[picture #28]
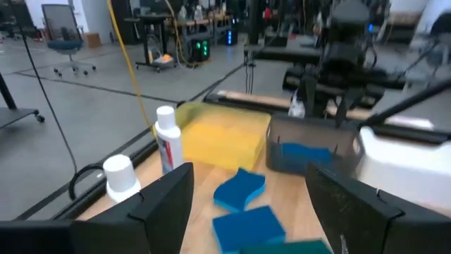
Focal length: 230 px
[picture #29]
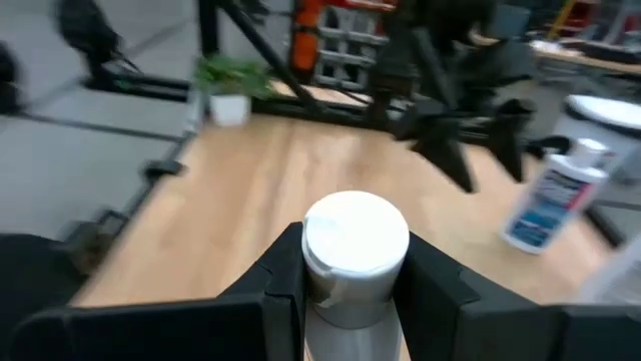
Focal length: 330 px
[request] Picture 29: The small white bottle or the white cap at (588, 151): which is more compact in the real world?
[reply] the white cap
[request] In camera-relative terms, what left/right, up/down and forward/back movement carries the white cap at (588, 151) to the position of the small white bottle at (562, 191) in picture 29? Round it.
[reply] left: 1 centimeter, down: 5 centimeters, forward: 3 centimeters
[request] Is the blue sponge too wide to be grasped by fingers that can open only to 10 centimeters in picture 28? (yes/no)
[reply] no
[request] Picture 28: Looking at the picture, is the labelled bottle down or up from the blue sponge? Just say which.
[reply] up
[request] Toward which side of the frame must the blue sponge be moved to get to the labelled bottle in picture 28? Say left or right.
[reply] left
